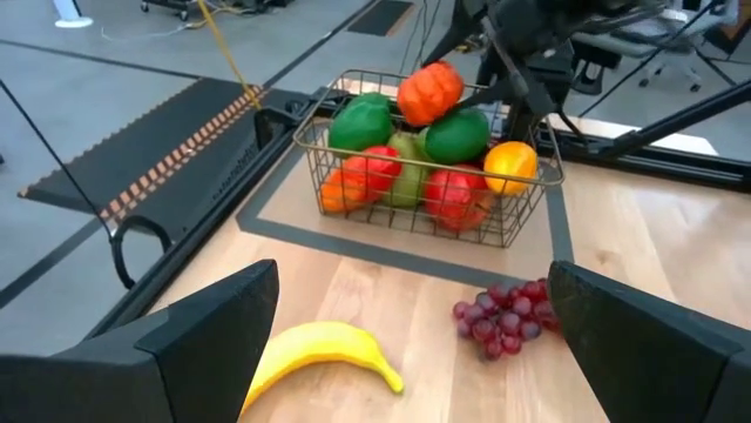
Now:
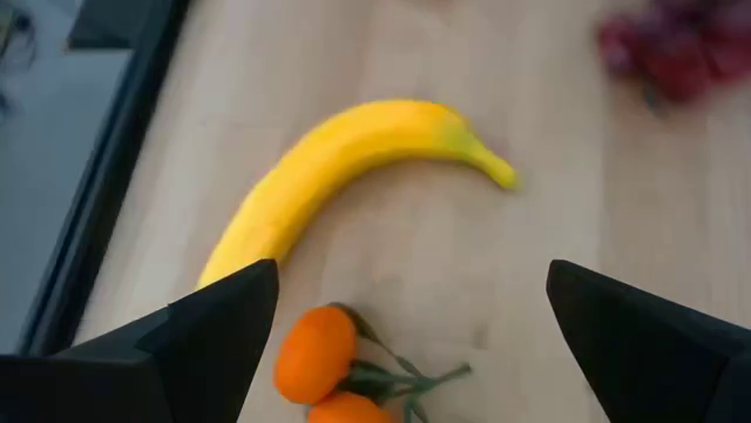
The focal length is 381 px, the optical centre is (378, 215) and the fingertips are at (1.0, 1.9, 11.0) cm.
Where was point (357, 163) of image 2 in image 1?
[311, 357]
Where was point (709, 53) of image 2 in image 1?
[501, 336]
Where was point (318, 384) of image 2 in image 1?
out of view
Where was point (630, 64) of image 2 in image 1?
[468, 333]
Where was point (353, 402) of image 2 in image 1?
out of view
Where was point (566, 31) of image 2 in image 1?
[440, 306]
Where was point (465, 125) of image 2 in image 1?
[378, 347]
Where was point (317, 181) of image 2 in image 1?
[283, 362]
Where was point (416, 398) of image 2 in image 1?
out of view
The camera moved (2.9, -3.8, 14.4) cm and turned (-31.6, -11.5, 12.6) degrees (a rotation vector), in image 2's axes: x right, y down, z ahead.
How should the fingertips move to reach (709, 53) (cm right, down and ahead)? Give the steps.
Same point in image 1: (501, 336)
Lens distortion: small
With the camera's turn undone = (501, 336) rotated by (31.6, 11.5, -12.6) degrees = (596, 80)
Parallax in x = 596 - 709 = -113 px
Pixels from centre = 596 - 378 = 218 px
Depth = (focal length * move right - pixels from centre * move ahead) / parallax = (381 * 2.9 - 218 * 14.4) / (-113) = (1104.9 - 3139.2) / (-113) = -2034.3 / (-113) = 18.0 cm
Right of the camera ~ 15.8 cm
Down from the camera ~ -7.8 cm
Offset = (right, down, depth) - fingertips = (15.8, -7.8, 18.0) - (1.0, 1.9, 11.0) = (14.8, -9.7, 7.0) cm
Is that point where the fingertips would close? no
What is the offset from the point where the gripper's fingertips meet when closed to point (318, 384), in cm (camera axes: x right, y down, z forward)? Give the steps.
Same point in image 1: out of view, so can't triangulate
Depth ~ 15.7 cm
Right of the camera = (x - centre x) * depth / focal length = (318 - 378) * 15.7 / 381 = -2.5 cm
Down from the camera = (y - centre y) * depth / focal length = (384 - 215) * 15.7 / 381 = 7.0 cm
Offset = (right, down, depth) - fingertips = (-2.5, 7.0, 15.7) - (1.0, 1.9, 11.0) = (-3.5, 5.1, 4.7) cm
Is that point where the fingertips would close? no
